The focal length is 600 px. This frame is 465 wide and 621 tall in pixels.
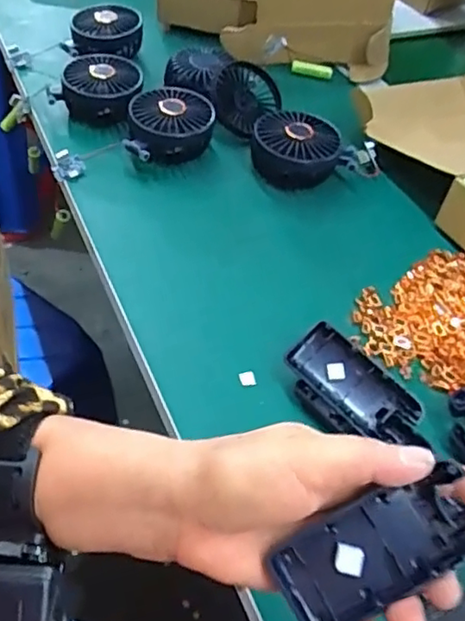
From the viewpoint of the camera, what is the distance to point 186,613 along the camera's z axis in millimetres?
1052

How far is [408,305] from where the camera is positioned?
526 mm

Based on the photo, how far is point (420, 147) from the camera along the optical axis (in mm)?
674

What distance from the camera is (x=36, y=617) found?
0.266m

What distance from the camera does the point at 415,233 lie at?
59.5 centimetres

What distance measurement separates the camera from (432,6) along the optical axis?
906mm

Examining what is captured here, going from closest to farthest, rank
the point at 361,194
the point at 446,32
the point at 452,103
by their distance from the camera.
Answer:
the point at 361,194 → the point at 452,103 → the point at 446,32

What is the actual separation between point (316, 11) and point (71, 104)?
32.1cm

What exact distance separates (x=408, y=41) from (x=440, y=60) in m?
0.076

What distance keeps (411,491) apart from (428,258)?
31.6 cm

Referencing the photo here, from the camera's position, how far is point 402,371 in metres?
0.485

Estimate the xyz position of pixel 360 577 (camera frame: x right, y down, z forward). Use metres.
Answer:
(0.056, 0.119, 0.287)

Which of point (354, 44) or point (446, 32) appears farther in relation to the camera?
point (446, 32)

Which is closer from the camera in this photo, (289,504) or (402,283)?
(289,504)

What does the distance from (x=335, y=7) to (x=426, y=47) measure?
241 millimetres

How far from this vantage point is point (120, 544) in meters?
0.283

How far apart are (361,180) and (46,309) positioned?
42.1cm

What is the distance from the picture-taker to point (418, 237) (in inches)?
23.39

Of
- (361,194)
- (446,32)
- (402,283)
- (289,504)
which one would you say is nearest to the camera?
(289,504)

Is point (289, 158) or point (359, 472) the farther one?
point (289, 158)

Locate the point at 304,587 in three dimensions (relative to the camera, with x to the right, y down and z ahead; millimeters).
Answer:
(31, 125, 287)

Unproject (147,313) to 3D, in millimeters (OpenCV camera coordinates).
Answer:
(-77, 2, 539)

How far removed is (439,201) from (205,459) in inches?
16.41
